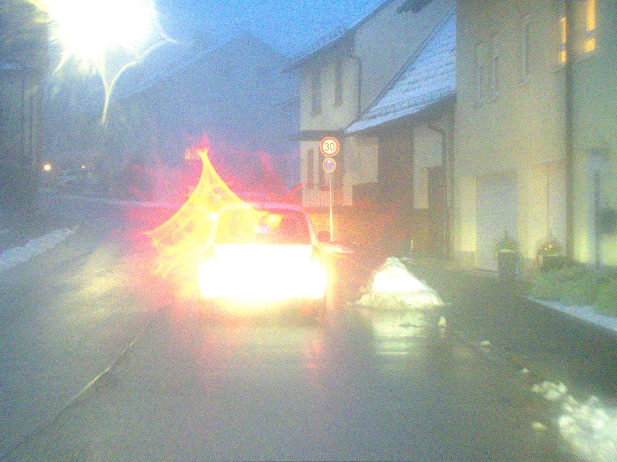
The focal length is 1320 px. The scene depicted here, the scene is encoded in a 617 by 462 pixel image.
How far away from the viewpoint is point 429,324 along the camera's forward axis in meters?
18.0

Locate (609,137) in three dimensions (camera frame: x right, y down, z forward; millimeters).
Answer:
(4539, -1410, 19962)

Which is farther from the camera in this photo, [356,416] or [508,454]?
[356,416]

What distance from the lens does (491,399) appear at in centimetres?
999

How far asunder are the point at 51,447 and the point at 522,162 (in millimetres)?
18165

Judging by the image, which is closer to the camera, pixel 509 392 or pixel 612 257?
pixel 509 392

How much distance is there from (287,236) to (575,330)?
11.5 feet

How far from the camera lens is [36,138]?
49.5 meters

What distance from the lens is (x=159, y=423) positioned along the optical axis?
28.8 feet

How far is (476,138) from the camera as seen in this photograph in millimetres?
29219

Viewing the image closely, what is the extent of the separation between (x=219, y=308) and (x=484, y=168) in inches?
546

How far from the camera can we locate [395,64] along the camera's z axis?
133 ft

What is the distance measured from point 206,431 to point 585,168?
13630 millimetres

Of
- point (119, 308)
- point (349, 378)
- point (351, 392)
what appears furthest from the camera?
point (119, 308)

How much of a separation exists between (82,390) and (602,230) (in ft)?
40.1

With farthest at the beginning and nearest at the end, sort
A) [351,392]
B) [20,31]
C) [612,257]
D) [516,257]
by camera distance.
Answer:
[20,31]
[516,257]
[612,257]
[351,392]

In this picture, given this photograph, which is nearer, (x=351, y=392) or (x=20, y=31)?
(x=351, y=392)

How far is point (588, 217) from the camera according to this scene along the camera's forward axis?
825 inches

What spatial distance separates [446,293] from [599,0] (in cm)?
581

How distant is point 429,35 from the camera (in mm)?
40644

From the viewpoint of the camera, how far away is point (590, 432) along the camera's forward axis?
835cm

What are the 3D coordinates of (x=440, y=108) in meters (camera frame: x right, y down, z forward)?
(3.00, -2.78, 30.02)

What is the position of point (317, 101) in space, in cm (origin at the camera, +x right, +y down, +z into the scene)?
(34, -461, 4719)
